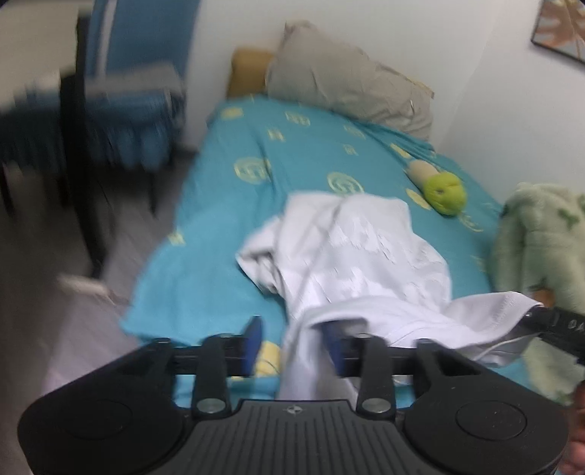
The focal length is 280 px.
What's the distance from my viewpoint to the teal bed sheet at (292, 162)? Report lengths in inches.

Close to 21.9 inches.

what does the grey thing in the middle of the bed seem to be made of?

it looks like soft fabric.

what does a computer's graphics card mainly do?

it handles drawing images and video for the screen.

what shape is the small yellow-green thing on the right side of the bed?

roundish, like a lumpy ball

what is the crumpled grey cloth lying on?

it's lying on the bed, on top of the teal patterned sheet.

